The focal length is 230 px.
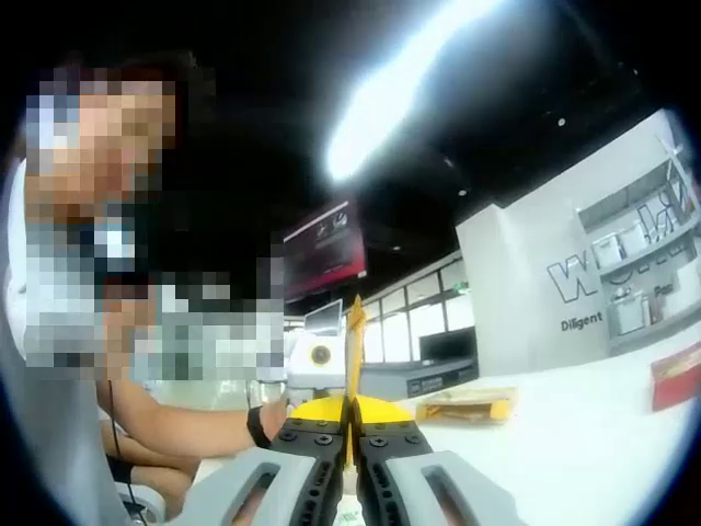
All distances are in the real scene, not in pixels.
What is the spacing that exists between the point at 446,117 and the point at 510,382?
7.245 feet

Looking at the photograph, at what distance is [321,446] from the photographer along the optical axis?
0.06 m

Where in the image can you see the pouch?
[354,340]

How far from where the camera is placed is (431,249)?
3542 mm

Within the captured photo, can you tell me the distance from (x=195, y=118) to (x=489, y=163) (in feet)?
10.20

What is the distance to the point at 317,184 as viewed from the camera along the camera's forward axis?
226.4cm

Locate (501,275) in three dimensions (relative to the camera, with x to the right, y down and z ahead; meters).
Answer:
(1.818, -0.116, 2.391)

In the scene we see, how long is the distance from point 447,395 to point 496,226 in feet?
8.96

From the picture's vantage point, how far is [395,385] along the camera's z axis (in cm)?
217.6

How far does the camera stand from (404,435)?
0.221 ft

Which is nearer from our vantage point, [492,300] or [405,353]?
[492,300]

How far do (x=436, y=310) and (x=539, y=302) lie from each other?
214.1 centimetres

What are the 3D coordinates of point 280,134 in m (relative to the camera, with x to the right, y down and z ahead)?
(-0.636, -1.347, 1.660)

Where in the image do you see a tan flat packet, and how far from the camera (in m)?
[466,406], 0.417 m

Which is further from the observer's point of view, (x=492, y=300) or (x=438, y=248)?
(x=438, y=248)

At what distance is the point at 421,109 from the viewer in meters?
1.56

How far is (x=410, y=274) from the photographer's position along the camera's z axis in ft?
15.03

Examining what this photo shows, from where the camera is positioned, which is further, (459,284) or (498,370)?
(459,284)

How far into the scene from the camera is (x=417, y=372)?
85.19 inches
